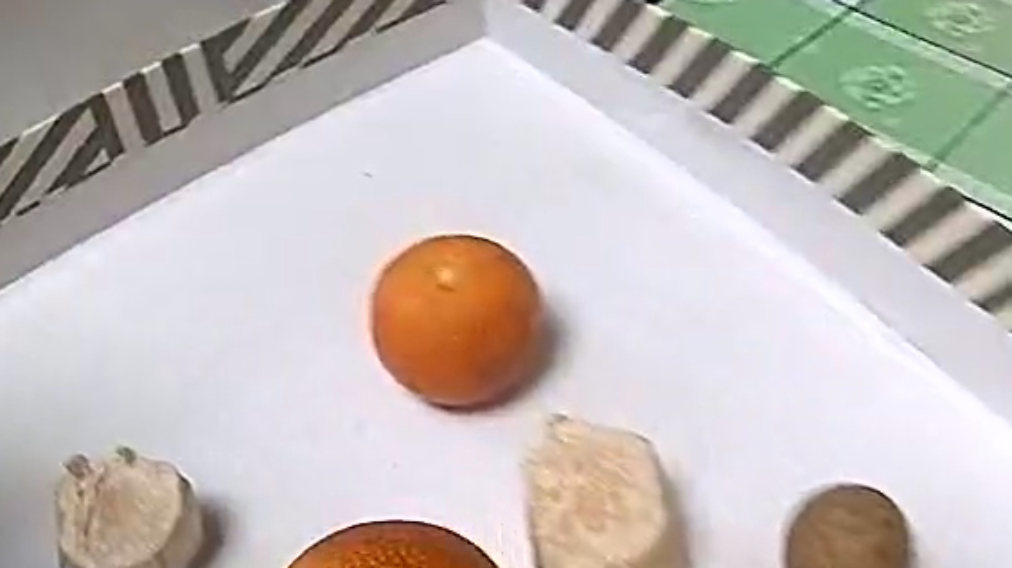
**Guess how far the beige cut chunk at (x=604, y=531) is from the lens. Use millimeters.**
171 millimeters

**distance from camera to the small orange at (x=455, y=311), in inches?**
7.7 inches

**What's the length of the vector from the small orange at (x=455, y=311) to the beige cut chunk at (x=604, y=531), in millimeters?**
49 millimeters

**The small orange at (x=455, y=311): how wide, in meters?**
0.031 meters

